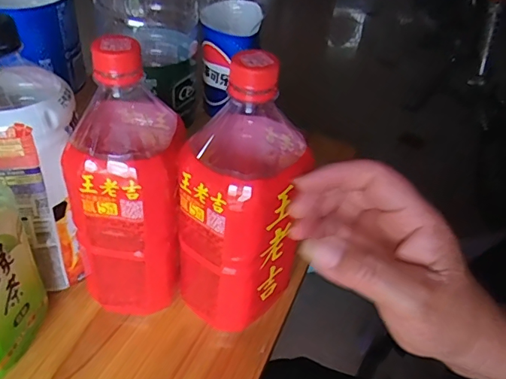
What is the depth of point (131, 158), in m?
0.326
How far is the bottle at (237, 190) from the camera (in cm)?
35.5
